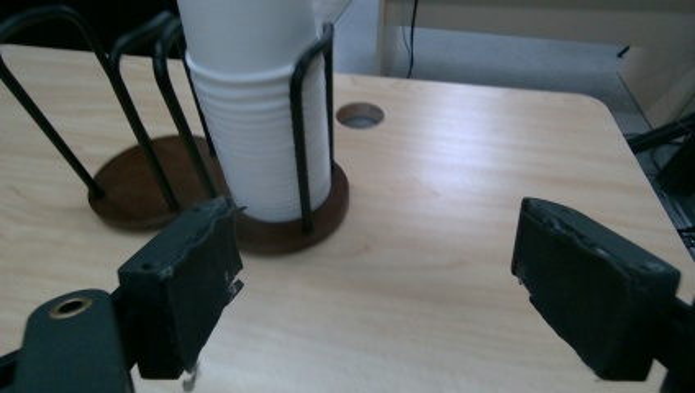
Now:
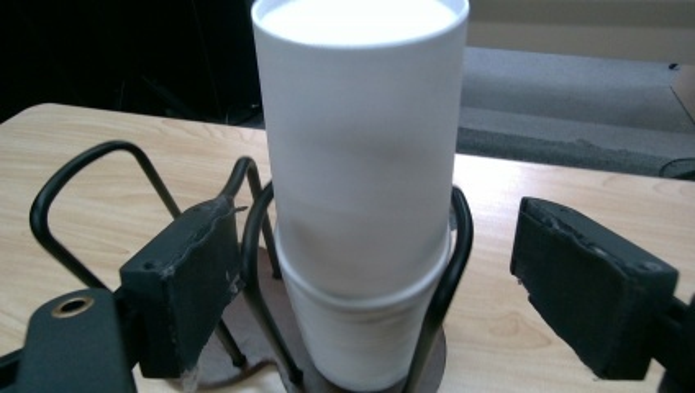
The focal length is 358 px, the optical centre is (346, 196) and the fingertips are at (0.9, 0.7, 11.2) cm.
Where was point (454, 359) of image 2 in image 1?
[358, 207]
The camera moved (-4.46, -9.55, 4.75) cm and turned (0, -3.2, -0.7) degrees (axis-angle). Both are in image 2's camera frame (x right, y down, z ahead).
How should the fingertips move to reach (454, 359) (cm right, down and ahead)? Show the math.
Match in image 1: (358, 207)
Lens distortion: small
Without the rotation = (358, 207) rotated by (0, 3.2, 0.7) degrees = (378, 207)
Parallax in y = 207 - 359 = -152 px
Pixels from centre = 207 - 196 = 11 px
Depth = (focal length * move down - pixels from centre * move ahead) / parallax = (358 * (-9.55) - 11 * 4.75) / (-152) = (-3418.9 - 52.25) / (-152) = -3471.15 / (-152) = 22.8 cm
Right of the camera: about 7.0 cm
Down from the camera: about 10.5 cm
From the fingertips = (right, down, depth) - fingertips = (7.0, 10.5, 22.8) - (0.9, 0.7, 11.2) = (6.1, 9.8, 11.6) cm
Would the fingertips close on that exact spot? no
